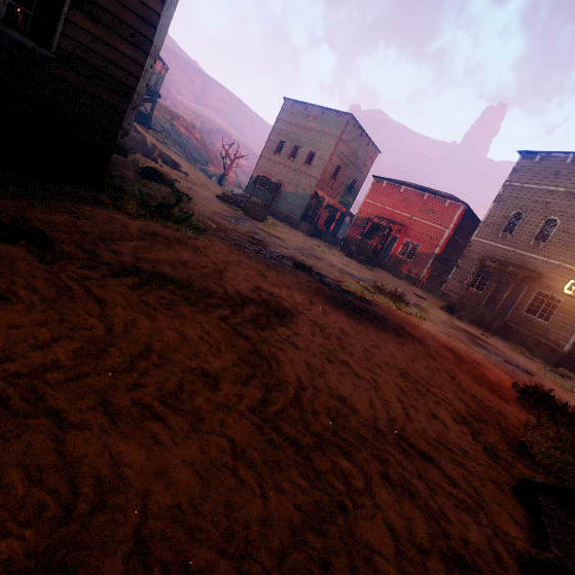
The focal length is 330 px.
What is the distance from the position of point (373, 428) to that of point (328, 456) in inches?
32.3

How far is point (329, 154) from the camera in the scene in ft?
96.5

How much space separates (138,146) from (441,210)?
2175 cm

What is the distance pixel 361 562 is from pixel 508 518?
1.66 metres

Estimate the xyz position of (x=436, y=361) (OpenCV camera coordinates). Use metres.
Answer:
(2.93, 1.44, 6.55)

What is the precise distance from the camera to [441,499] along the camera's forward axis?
2463mm

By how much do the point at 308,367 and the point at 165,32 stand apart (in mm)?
6145

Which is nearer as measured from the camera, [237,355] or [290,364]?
[237,355]

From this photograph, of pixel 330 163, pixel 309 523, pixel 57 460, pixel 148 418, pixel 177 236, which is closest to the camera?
pixel 57 460

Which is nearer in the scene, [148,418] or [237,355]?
[148,418]

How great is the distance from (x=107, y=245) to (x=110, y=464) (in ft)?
10.5

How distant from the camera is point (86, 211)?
495cm

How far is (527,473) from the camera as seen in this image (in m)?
3.54

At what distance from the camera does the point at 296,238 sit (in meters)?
18.6

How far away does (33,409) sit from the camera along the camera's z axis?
1.60 meters

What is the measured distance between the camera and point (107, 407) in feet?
6.00

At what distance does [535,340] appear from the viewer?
17.8 meters

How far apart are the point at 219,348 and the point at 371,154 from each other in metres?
36.0

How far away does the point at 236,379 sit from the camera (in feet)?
8.63

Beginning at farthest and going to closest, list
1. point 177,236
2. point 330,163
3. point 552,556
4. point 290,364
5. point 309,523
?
point 330,163 → point 177,236 → point 290,364 → point 552,556 → point 309,523

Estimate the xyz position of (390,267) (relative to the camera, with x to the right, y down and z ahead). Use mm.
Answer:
(8252, -1622, 26451)

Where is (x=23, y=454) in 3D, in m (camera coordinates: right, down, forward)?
(-1.10, 0.69, 1.40)

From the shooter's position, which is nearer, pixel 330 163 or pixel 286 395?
pixel 286 395
